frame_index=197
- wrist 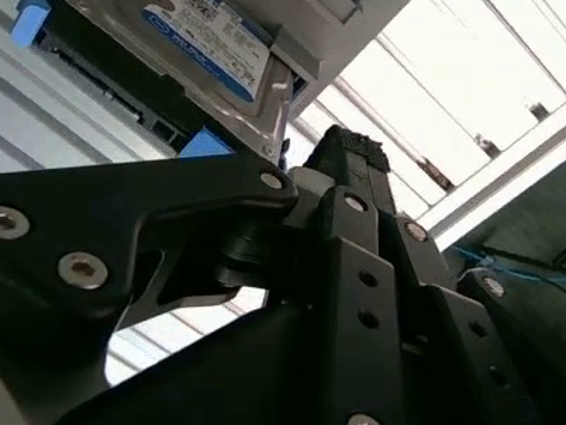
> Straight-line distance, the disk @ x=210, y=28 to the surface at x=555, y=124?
about 24.0cm
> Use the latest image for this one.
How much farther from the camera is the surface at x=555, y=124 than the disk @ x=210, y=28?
about 9.4cm
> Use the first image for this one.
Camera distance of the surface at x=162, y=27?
about 23.2cm
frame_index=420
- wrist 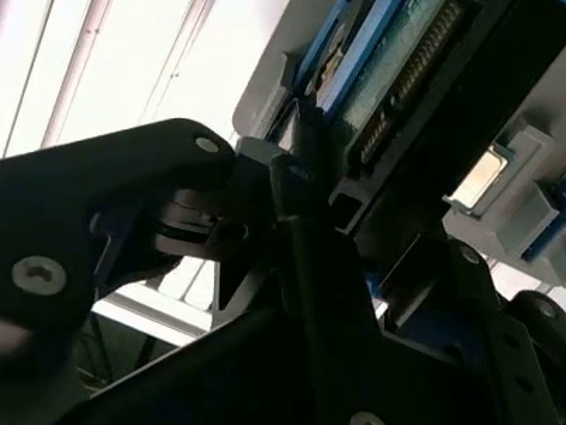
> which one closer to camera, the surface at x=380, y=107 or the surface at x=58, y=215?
the surface at x=58, y=215
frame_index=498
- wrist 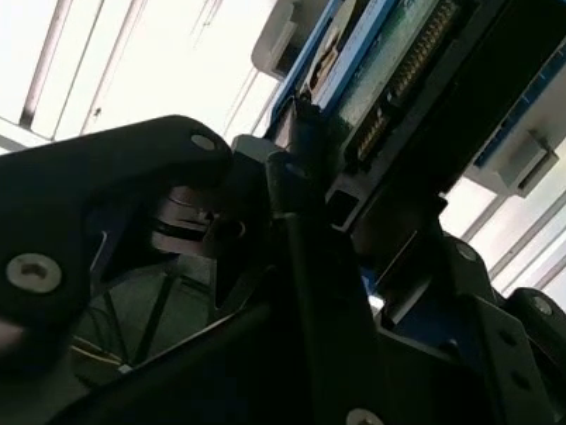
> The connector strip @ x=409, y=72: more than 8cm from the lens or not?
yes
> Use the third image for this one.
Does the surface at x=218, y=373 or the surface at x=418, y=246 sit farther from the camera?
the surface at x=418, y=246
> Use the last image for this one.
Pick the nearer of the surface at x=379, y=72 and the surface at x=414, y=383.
the surface at x=414, y=383
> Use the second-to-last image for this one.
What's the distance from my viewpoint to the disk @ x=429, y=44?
about 9.7cm
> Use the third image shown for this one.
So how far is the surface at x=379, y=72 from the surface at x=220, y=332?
about 7.8cm
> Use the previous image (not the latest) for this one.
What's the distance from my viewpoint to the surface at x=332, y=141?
about 13.2cm
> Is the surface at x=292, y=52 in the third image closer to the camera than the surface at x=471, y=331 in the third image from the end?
no
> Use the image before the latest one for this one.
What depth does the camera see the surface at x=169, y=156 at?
about 10.0cm
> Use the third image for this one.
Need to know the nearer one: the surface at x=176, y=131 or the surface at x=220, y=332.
the surface at x=220, y=332
